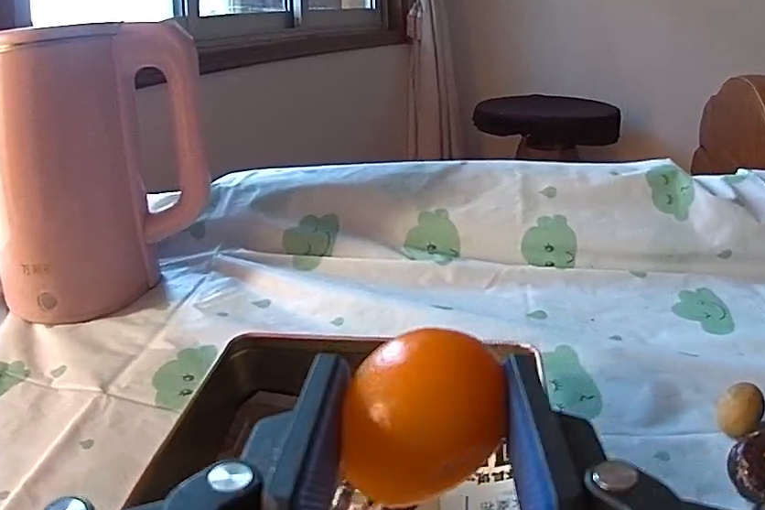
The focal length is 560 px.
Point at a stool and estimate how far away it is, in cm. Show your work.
Position in the image: (548, 125)
Edges: (475, 125), (619, 128)
Size in the image = √((619 − 475)² + (128 − 125)²) = 144 px
Physical size ≈ 56.7 cm
Distance = focal length × physical size / size in the image = 560 × 56.7 / 144 = 220.5 cm
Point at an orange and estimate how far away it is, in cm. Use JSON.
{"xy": [426, 402], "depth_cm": 10.1}
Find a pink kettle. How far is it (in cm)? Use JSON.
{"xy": [75, 228], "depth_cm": 34.4}
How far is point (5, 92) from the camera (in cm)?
29.5
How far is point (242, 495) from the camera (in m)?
0.071
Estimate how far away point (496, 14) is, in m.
2.485
